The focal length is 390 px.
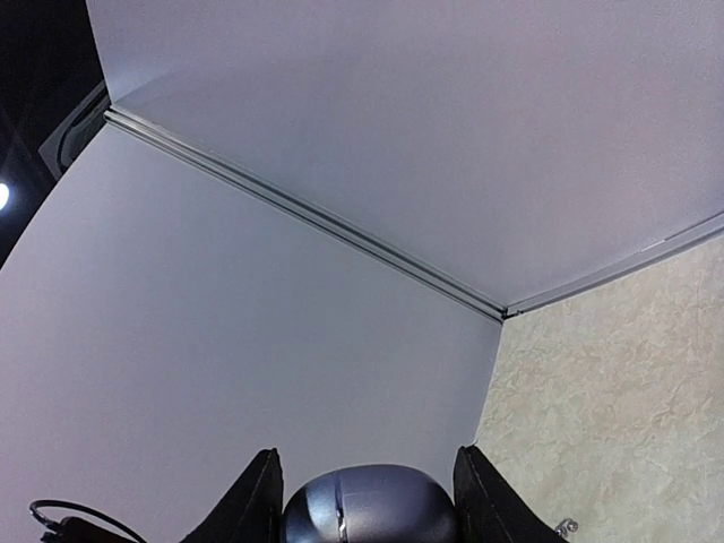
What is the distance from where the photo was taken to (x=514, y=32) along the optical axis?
0.310 metres

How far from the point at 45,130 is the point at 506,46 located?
101.53 inches

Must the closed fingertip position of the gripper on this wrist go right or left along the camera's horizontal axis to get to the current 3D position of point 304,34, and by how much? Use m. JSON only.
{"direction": "left", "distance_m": 0.071}

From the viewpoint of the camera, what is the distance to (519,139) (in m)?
0.424

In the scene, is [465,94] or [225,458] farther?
[225,458]

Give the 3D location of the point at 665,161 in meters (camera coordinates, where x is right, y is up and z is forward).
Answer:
(0.355, 0.128, 0.345)

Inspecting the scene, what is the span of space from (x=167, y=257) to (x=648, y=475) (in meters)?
0.772

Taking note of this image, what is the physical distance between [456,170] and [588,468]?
439mm

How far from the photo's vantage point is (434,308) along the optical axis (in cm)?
77.0

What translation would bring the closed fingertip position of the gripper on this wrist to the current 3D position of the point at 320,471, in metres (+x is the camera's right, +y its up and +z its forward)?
(-0.074, -0.288, 0.500)

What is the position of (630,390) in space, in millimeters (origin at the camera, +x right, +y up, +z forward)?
(337, -152, 390)

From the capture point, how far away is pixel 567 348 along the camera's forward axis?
1.784ft

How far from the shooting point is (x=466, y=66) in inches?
14.46

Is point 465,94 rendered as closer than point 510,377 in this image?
Yes

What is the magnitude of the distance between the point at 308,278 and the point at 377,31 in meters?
0.448

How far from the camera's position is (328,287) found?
2.321 feet

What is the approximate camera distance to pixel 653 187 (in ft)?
1.261

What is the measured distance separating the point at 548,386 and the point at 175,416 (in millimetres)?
596

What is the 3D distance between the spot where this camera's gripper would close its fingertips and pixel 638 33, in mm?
404

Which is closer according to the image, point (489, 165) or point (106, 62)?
point (489, 165)

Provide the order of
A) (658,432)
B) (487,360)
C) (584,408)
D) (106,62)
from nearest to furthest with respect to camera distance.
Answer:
(658,432) < (584,408) < (106,62) < (487,360)

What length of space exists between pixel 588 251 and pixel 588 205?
0.110 metres

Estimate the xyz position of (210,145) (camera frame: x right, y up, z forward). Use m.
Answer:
(-0.286, 0.234, 0.660)

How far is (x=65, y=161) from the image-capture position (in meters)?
1.905

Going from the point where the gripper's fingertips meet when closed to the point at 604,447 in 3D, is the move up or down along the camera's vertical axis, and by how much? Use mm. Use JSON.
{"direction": "down", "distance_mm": 170}

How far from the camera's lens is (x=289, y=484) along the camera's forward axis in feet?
1.865

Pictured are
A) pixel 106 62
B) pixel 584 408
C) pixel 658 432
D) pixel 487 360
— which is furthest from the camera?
pixel 487 360
